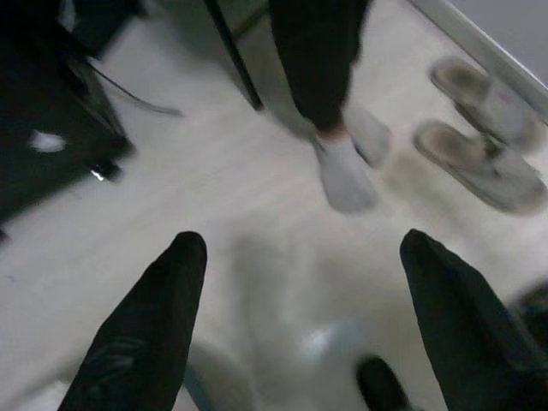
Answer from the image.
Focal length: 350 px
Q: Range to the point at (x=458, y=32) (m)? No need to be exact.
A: 0.78 meters
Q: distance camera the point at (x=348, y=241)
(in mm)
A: 702 millimeters
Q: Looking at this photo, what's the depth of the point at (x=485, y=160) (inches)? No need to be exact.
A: 26 inches
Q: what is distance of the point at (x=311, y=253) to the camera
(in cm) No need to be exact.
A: 70 centimeters
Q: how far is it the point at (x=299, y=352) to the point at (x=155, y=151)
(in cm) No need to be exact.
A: 55 centimeters
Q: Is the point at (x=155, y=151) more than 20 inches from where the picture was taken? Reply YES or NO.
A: YES
